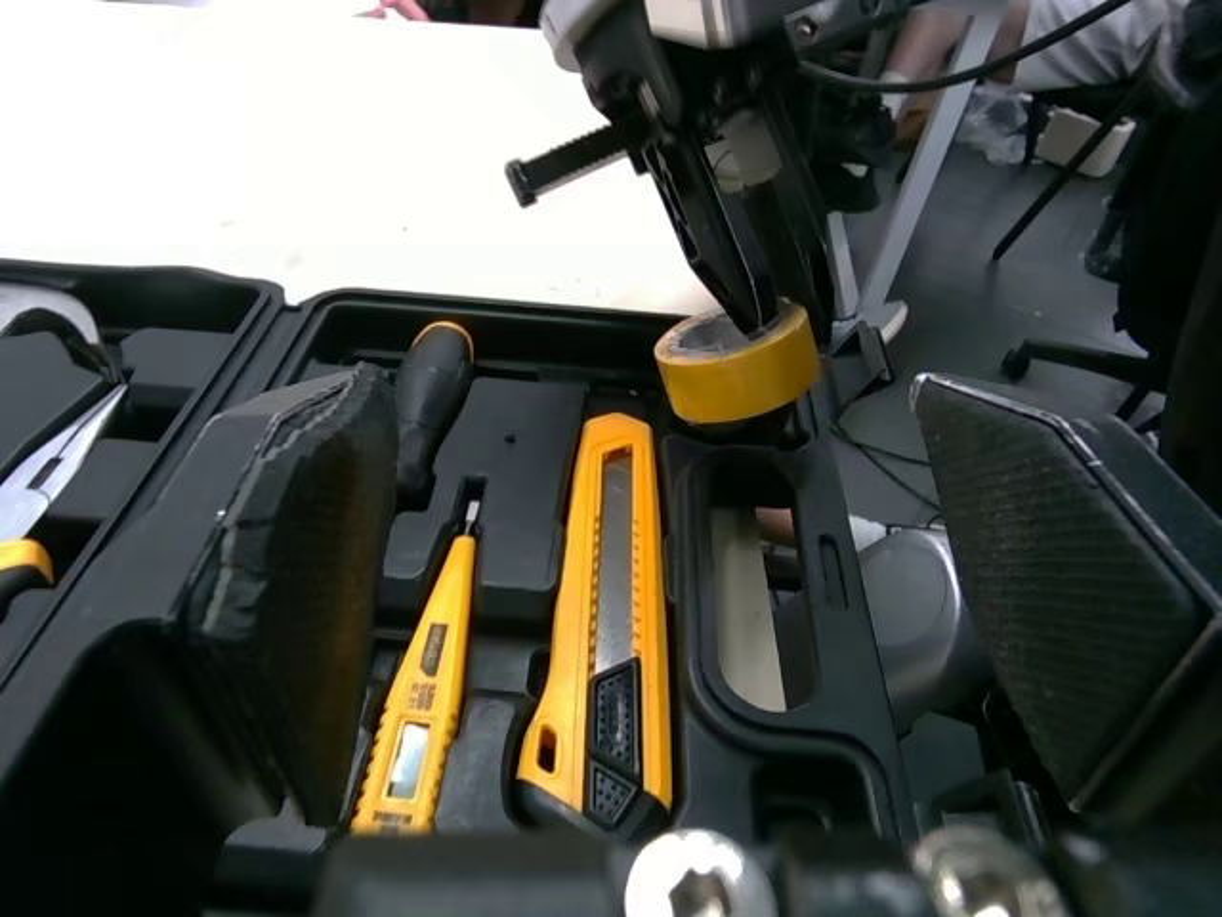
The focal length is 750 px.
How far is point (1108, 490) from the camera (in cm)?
6.5
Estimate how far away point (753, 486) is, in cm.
24.8
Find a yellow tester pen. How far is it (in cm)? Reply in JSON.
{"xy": [596, 749], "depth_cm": 17.6}
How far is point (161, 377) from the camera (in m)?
0.25
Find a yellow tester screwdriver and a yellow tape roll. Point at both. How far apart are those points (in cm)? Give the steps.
Yellow tester screwdriver: at (417, 725), depth ≈ 17.7 cm
Yellow tape roll: at (722, 377), depth ≈ 22.6 cm
Offset in the image plane ≈ 11.8 cm
Depth offset = 22.6 - 17.7 = 4.9 cm
Distance = √(offset in the image plane² + depth offset²) = √(11.8² + 4.9²) = 12.8 cm
